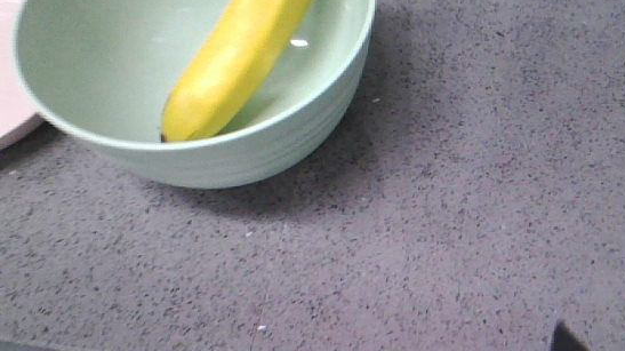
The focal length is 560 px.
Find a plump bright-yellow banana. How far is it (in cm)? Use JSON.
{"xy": [267, 7], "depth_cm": 32.9}
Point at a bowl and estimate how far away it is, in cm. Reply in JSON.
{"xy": [105, 44], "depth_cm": 36.0}
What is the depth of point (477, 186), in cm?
35.4
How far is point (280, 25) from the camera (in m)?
0.335
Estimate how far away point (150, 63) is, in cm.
38.2
